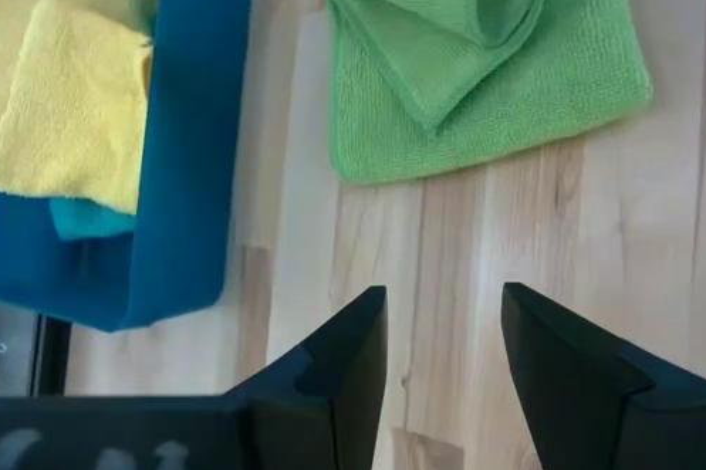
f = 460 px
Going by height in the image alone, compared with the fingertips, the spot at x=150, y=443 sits lower.
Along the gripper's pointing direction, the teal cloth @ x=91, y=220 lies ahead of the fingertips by 0.225 metres.
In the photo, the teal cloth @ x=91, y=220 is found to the left of the gripper.
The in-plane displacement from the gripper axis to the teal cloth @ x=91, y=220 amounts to 0.241 metres left and 0.058 metres down.
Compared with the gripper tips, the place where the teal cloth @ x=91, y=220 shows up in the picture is higher.
